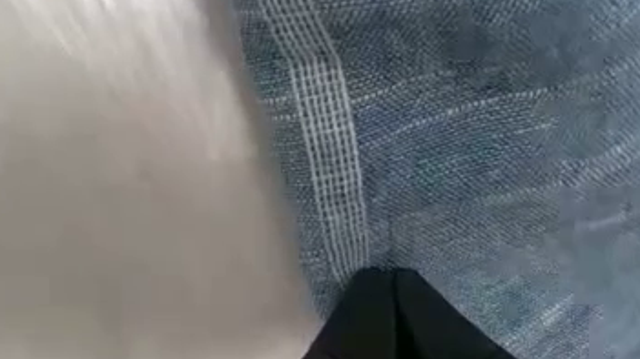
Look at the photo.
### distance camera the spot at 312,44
9.8 centimeters

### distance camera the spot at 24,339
9.9 centimeters

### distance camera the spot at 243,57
10.4 centimeters

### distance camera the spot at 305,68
9.9 centimeters

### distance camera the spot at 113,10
9.5 centimeters

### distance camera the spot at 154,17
9.8 centimeters

